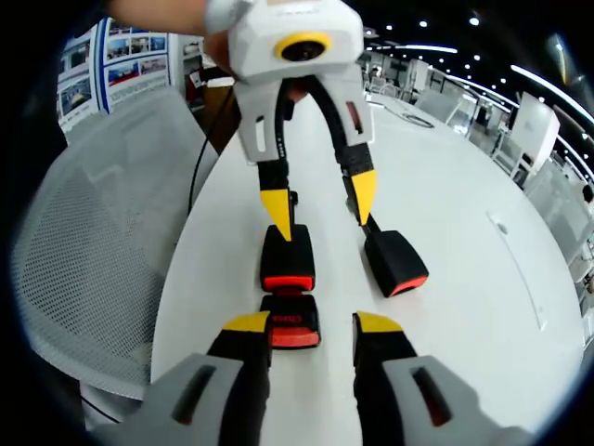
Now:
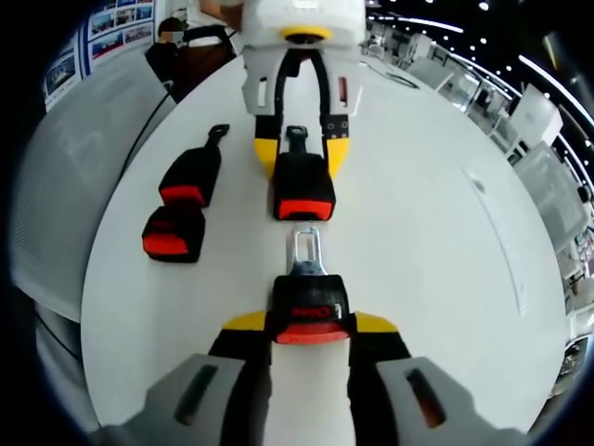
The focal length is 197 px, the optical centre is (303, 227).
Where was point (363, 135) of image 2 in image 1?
[414, 199]
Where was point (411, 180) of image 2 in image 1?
[458, 241]
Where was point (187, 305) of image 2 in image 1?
[311, 383]
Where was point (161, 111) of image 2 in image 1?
[204, 162]
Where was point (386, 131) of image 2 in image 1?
[429, 191]
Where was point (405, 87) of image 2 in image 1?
[421, 128]
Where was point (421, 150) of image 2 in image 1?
[458, 205]
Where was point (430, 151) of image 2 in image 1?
[463, 205]
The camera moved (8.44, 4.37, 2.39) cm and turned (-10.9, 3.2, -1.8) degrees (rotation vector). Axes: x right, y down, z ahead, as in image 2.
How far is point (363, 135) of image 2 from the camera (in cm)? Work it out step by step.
In image 1: (414, 199)
Lens distortion: too large to triangulate
Depth by eye ≈ 26.9 cm
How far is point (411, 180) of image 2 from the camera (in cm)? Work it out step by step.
In image 1: (458, 241)
Lens distortion: too large to triangulate
Depth by eye ≈ 22.6 cm
